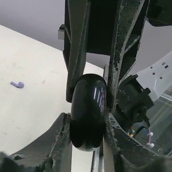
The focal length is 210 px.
Measure longest side of the glossy black oval charging case at x=88, y=114.
Around 2 in
